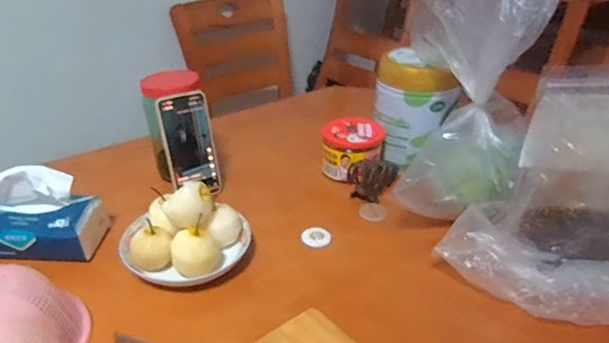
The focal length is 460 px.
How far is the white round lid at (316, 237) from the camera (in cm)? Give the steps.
Edges: (300, 237), (332, 237)
Real span ≈ 4.5 cm
Span in pixels = 332 - 300 = 32 px
Distance = focal length · real span / span in pixels = 460 · 4.5 / 32 = 64.7 cm
